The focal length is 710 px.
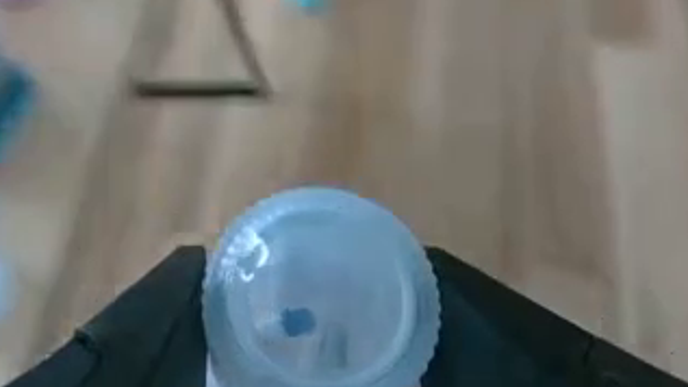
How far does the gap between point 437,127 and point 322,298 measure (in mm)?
334

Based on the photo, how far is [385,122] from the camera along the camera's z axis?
42.5cm

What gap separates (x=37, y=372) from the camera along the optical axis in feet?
0.211

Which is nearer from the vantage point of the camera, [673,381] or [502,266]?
[673,381]

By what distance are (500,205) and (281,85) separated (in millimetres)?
159

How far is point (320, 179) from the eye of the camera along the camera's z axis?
41.4cm

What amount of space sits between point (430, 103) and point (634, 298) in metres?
0.153

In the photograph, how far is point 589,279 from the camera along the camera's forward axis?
14.22 inches

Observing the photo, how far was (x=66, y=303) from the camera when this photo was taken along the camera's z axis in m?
0.240

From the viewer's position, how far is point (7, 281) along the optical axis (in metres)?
0.237

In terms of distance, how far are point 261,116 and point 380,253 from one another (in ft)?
1.171

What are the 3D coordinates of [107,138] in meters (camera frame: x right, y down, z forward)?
(-0.092, -0.022, 0.266)

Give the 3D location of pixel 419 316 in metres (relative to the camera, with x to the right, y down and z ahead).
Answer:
(0.010, 0.016, 0.094)

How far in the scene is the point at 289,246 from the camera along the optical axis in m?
0.096

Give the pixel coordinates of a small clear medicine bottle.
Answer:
(317, 333)

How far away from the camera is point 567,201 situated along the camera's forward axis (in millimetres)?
383

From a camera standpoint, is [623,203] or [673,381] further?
[623,203]

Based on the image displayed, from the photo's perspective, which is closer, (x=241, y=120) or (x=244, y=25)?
(x=241, y=120)
